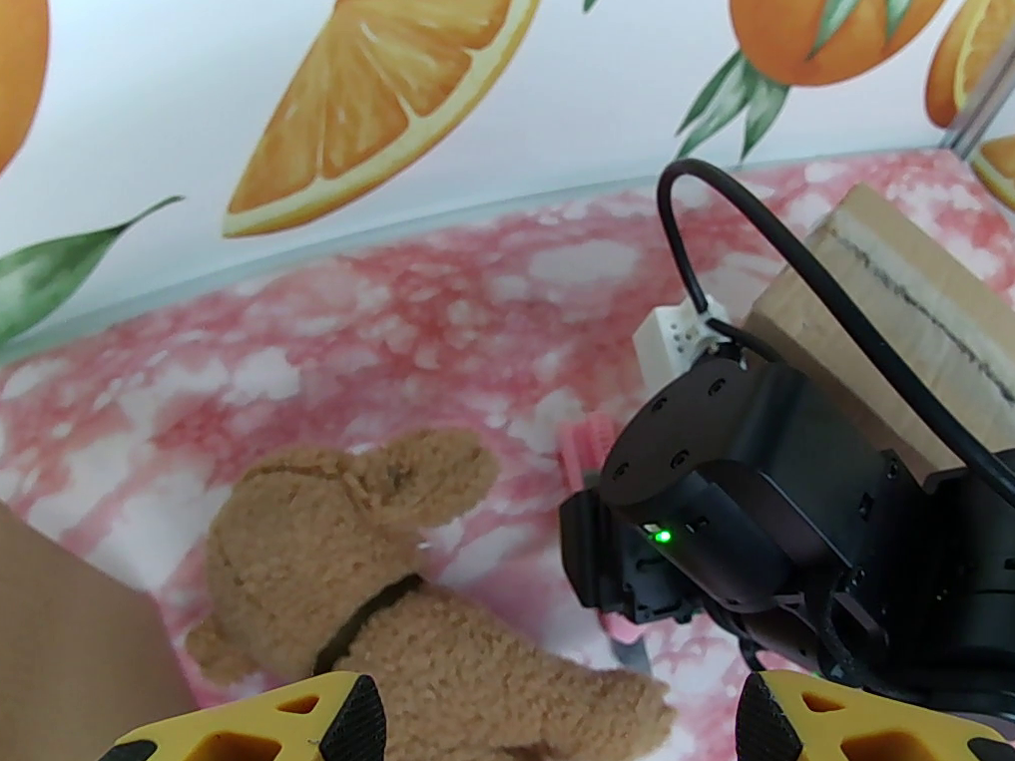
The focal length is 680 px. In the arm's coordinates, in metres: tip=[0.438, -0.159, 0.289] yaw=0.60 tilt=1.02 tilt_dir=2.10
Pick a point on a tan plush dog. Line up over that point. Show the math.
Tan plush dog: pixel (502, 727)
Spot straight below the gripper: (477, 716)
Error right in the image ≈ 0.009 m
Error up in the image ≈ -0.004 m
Image right, in the arm's axes = (cos(yaw), sin(yaw)) = (cos(0.60), sin(0.60)) = (0.825, 0.565)
Image up, in the arm's axes = (-sin(yaw), cos(yaw)) = (-0.565, 0.825)
Move = error right * image right + error up * image up = 0.009 * (0.825, 0.565) + (-0.004) * (-0.565, 0.825) = (0.010, 0.002) m
Goal = tip + move = (0.438, -0.159) + (0.010, 0.002) = (0.448, -0.157) m
Length of the move = sqrt(0.010^2 + 0.002^2) = 0.010 m
Lined up to begin with (within 0.02 m)? 0.010 < 0.02, so yes
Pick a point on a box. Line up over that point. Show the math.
Box: pixel (59, 659)
Spot straight below the gripper: (477, 716)
Error right in the image ≈ -0.162 m
Error up in the image ≈ -0.004 m
Image right, in the arm's axes = (cos(yaw), sin(yaw)) = (cos(0.60), sin(0.60)) = (0.825, 0.565)
Image up, in the arm's axes = (-sin(yaw), cos(yaw)) = (-0.565, 0.825)
Move = error right * image right + error up * image up = -0.162 * (0.825, 0.565) + (-0.004) * (-0.565, 0.825) = (-0.131, -0.095) m
Goal = tip + move = (0.438, -0.159) + (-0.131, -0.095) = (0.307, -0.254) m
Length of the move = sqrt((-0.131)^2 + (-0.095)^2) = 0.162 m
Lined up to begin with (within 0.02 m)? 0.162 >= 0.02, so no
